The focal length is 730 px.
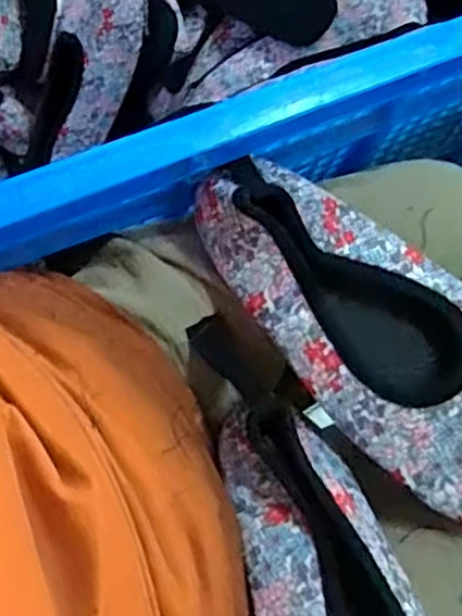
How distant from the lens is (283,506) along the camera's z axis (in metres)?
0.425

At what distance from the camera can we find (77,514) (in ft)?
0.891

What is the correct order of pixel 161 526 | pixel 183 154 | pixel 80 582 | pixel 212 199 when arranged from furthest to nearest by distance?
pixel 212 199, pixel 183 154, pixel 161 526, pixel 80 582

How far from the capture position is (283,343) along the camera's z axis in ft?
1.431

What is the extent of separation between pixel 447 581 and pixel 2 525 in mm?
280

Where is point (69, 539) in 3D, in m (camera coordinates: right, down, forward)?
(-0.057, 0.079, 0.267)

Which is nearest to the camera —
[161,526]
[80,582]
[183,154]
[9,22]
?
[80,582]

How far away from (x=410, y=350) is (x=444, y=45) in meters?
0.180

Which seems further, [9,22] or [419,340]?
[9,22]

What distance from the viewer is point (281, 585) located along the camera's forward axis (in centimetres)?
40.5

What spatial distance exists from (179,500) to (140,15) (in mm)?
445

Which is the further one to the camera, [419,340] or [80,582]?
[419,340]

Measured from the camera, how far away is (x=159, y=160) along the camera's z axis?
384mm

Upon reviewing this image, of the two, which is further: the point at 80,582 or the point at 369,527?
the point at 369,527

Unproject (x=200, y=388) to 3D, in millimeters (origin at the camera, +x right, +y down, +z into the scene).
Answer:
(-21, 49, 481)

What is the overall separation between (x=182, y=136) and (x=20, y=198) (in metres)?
0.093

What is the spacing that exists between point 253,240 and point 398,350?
0.101 metres

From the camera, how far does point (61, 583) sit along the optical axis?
26.1 centimetres

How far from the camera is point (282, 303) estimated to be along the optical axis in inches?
17.05

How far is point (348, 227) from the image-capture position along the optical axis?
1.450ft

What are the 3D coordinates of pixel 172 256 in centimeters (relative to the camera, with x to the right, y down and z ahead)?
(-3.8, -3.4, 46.5)

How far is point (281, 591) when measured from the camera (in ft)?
1.326

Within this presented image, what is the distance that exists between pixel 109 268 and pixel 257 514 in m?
0.170
